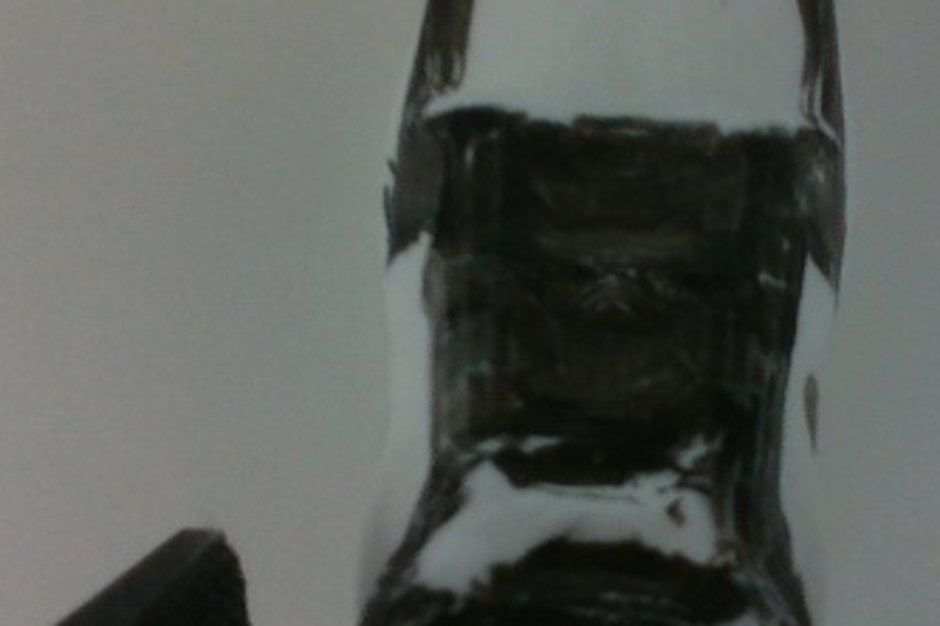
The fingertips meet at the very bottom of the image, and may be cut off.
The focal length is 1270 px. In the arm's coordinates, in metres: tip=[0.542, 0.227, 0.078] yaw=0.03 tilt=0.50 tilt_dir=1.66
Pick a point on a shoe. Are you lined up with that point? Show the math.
Shoe: at (619, 308)
Going straight down, the gripper lands at: (644, 616)
Error right in the picture ≈ -0.003 m
Error up in the picture ≈ 0.027 m
Picture right, in the arm's axes = (cos(yaw), sin(yaw)) = (cos(0.03), sin(0.03)) = (1.000, 0.030)
Picture up, in the arm's axes = (-sin(yaw), cos(yaw)) = (-0.030, 1.000)
Move = error right × picture right + error up × picture up = -0.003 × (1.000, 0.030) + 0.027 × (-0.030, 1.000) = (-0.004, 0.027) m
Target = tip + move = (0.542, 0.227) + (-0.004, 0.027) = (0.538, 0.254) m
Distance to move = √((-0.004)² + 0.027²) = 0.027 m
Lined up (within 0.02 m)? 0.027 ≥ 0.02, so no
